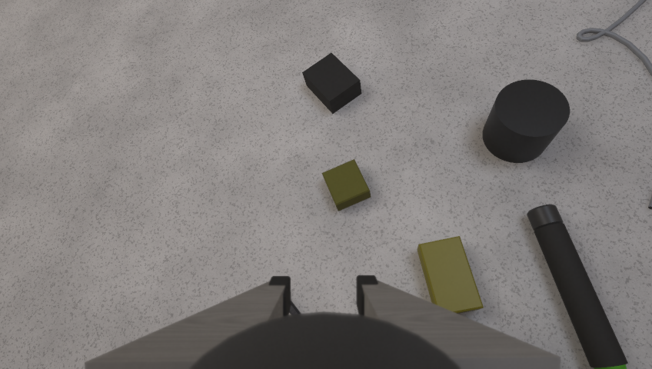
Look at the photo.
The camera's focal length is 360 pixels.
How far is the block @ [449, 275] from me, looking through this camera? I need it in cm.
Maybe 17.6 cm.
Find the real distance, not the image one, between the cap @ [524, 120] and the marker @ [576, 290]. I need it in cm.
8.5 cm or so.
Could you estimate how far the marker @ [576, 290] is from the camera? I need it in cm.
About 16.5 cm.
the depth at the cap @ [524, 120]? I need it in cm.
It's 18.5 cm away.
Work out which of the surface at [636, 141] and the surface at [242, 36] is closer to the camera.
The nearer one is the surface at [636, 141].
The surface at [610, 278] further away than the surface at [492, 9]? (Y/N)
N
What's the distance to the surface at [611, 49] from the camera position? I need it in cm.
22.6 cm or so.
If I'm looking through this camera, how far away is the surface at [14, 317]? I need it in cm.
It's 22.1 cm away.
